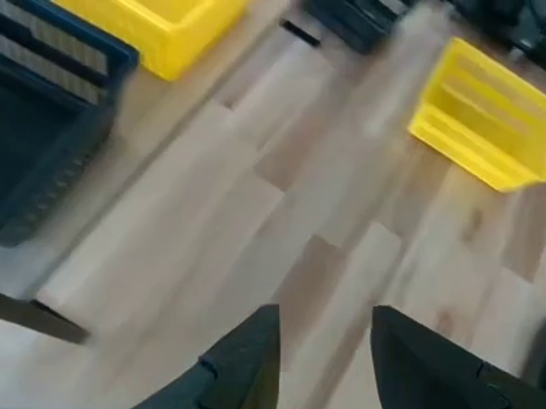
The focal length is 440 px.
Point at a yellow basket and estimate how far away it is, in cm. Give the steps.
Location: (486, 118)
Edge pixels: (463, 166), (521, 79)
Size in pixels = √((521 - 463)² + (166 - 79)²) = 105 px
True size ≈ 12.1 cm
Depth = focal length · true size / size in pixels = 440 · 12.1 / 105 = 50.7 cm
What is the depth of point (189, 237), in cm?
39.3
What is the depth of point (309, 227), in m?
0.42
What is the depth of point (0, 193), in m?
0.22
